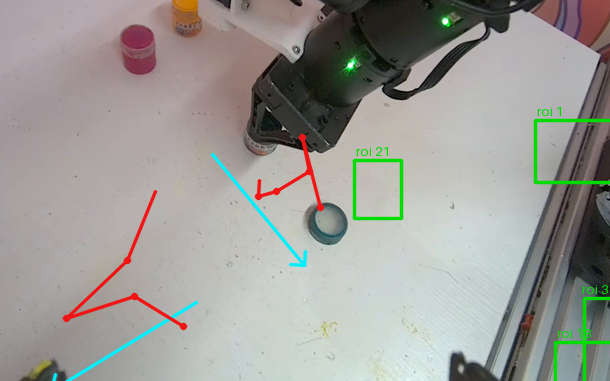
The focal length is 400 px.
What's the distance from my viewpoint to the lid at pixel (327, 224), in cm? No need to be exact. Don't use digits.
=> Thirty-six centimetres.
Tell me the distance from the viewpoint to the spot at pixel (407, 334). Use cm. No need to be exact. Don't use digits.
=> Thirty-four centimetres.
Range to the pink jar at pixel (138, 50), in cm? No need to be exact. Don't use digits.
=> Thirty-six centimetres.
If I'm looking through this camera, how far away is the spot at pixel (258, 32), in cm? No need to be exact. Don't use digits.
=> Twenty-seven centimetres.
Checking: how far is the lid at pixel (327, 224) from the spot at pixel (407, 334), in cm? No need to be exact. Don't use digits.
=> Ten centimetres.
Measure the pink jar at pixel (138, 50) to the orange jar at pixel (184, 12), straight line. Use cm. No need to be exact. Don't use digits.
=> Seven centimetres.
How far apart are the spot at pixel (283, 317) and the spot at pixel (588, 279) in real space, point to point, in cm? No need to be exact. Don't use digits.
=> Twenty-nine centimetres.
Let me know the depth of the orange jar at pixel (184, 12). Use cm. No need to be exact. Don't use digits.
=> Forty centimetres.
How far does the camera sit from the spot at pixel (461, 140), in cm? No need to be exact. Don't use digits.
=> Forty-six centimetres.
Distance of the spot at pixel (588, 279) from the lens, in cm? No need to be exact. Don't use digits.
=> Forty-one centimetres.
